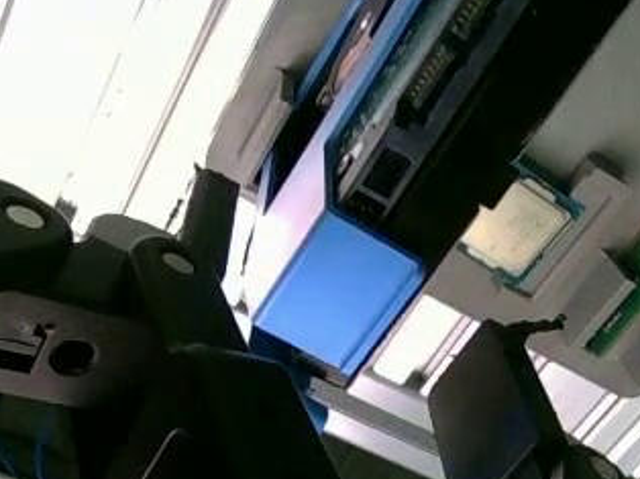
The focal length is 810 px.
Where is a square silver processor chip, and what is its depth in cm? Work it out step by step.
Pixel: (510, 235)
Edges: (486, 261), (546, 192)
Size in pixels = √((546 − 486)² + (261 − 192)²) = 91 px
True size ≈ 3.1 cm
Distance from the camera = focal length × true size ÷ size in pixels = 810 × 3.1 ÷ 91 = 27.6 cm
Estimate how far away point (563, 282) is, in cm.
30.2
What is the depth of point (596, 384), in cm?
33.4
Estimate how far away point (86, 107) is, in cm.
28.5
